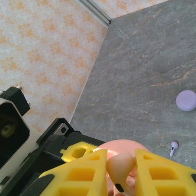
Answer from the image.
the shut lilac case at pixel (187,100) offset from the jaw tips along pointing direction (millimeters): 247
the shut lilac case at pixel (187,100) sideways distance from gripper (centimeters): right 14.5
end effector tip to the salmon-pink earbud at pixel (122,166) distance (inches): 0.4
